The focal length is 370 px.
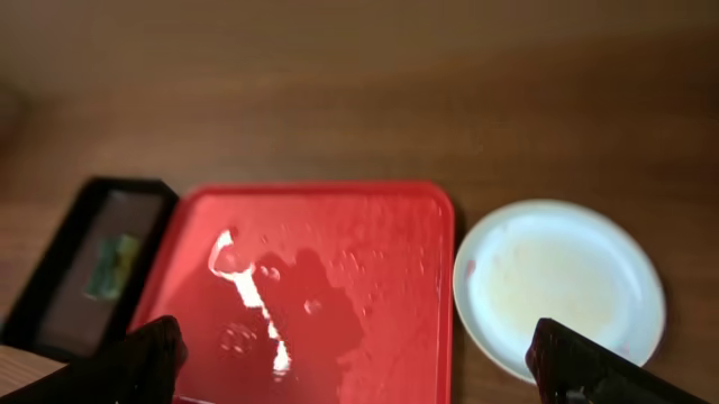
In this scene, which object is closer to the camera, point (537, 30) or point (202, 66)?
point (537, 30)

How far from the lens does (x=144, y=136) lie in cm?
66.7

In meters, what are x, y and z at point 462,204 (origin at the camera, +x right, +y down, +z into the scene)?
(0.131, 0.005, 0.450)

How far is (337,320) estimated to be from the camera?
16.59 inches

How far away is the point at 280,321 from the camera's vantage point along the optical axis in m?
0.438

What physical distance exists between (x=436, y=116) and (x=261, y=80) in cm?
33.0

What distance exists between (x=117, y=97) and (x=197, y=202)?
15.10 inches

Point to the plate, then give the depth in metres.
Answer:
(557, 279), 0.380 metres

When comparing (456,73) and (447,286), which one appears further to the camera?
(456,73)

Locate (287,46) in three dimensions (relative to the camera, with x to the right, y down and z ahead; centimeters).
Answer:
(-11.6, -25.8, 60.8)

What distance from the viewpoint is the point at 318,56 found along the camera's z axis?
62.0 centimetres

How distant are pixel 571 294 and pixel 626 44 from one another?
0.369 metres

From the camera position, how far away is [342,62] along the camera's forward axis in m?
0.622

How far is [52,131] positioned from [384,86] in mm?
704

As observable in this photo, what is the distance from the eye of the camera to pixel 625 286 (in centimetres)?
36.0

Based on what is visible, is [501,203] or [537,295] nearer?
[537,295]

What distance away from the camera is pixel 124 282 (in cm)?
52.4

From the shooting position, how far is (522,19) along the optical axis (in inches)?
19.90
